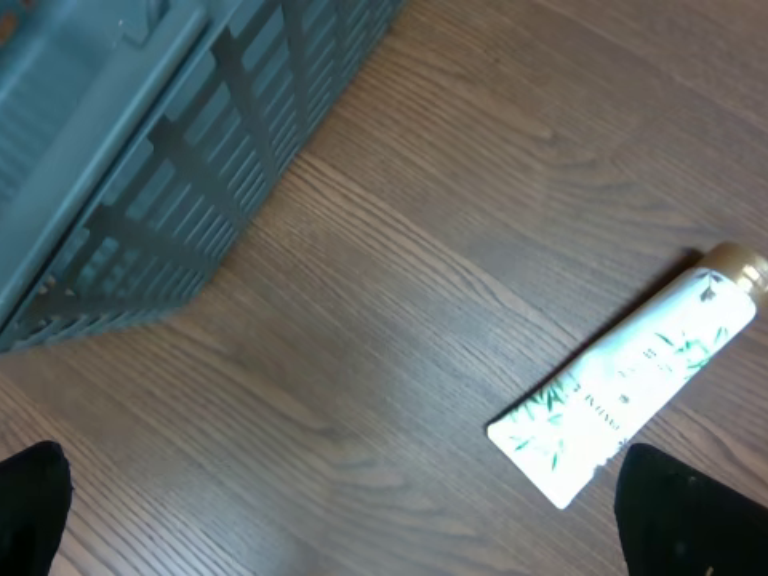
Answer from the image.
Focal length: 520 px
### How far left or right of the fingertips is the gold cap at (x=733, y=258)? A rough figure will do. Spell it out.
Right eleven inches.

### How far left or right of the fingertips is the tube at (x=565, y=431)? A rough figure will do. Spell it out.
Right six inches.

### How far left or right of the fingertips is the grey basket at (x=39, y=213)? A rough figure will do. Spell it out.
Left three inches.

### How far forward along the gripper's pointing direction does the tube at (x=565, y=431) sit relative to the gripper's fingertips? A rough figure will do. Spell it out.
Eight inches.

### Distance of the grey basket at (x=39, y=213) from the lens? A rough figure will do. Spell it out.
Five inches.

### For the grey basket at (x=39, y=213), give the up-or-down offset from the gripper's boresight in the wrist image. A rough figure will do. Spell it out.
Up one inch.

